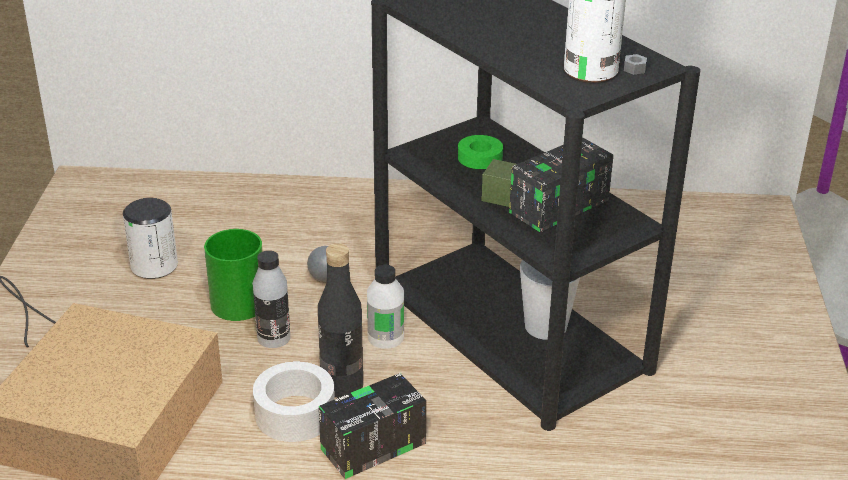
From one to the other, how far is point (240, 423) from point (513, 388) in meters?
0.380

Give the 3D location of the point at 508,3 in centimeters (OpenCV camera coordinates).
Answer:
(11.4, -31.9, 170.1)

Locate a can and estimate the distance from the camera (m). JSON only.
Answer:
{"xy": [150, 238], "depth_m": 1.941}

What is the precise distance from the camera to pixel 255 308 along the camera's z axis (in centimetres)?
182.6

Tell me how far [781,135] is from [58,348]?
1228 mm

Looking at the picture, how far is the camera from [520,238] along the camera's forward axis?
5.427 ft

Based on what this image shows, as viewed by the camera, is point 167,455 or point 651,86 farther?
point 167,455

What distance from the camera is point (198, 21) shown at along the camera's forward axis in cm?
209.3

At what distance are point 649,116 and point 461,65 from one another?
0.331 m

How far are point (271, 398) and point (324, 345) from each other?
0.108 meters

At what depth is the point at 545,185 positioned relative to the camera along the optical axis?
5.337 ft

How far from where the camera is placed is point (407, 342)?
1.864 meters

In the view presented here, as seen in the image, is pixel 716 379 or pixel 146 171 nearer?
pixel 716 379

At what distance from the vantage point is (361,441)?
1612 millimetres

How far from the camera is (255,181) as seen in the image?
2.231 m

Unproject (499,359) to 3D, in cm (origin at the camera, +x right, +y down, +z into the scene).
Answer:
(10.9, 17.2, 181.6)

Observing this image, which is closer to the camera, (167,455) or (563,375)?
(167,455)

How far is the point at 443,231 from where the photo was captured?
2106 millimetres
